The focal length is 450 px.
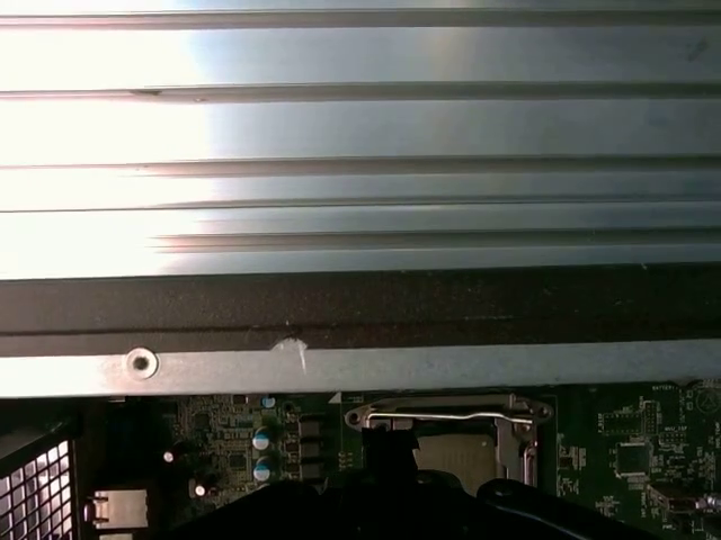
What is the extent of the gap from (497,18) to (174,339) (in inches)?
9.58

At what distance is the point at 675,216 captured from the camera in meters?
0.241

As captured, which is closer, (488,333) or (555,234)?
(488,333)

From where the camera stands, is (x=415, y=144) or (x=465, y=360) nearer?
(x=465, y=360)

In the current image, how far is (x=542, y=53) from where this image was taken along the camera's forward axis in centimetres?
23.4

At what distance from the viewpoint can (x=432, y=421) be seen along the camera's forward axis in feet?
0.706

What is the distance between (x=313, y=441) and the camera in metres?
0.214

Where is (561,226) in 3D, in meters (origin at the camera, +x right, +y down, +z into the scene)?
(0.110, -0.027, 0.243)

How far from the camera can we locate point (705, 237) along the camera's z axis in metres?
0.243

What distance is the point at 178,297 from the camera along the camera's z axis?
0.219ft

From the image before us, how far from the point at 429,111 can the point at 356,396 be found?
0.152 m

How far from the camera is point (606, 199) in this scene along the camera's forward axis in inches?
9.49

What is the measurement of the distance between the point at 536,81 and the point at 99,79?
0.761 ft

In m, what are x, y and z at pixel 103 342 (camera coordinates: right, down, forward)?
(-0.040, 0.010, 0.068)

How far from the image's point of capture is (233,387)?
0.069 metres

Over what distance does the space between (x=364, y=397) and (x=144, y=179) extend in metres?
0.164

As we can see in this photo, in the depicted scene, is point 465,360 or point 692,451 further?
point 692,451
